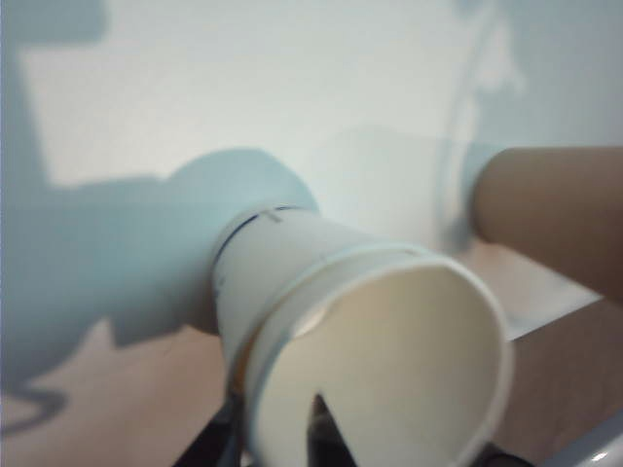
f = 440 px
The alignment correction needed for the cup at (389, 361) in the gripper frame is 1.4 inches right and 1.6 inches down.
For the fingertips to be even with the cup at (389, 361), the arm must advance 2.2 inches.
